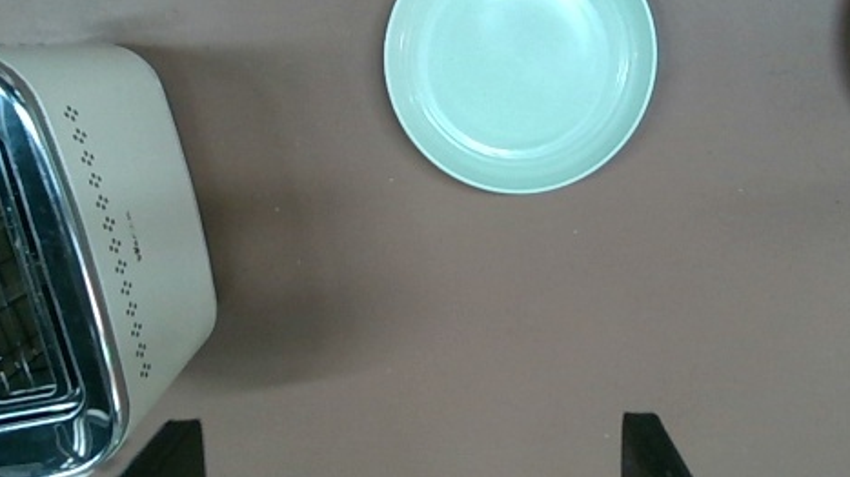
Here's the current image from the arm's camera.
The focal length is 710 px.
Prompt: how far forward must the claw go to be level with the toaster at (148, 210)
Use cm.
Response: 29.1 centimetres

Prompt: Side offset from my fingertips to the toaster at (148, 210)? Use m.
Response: left by 0.193 metres

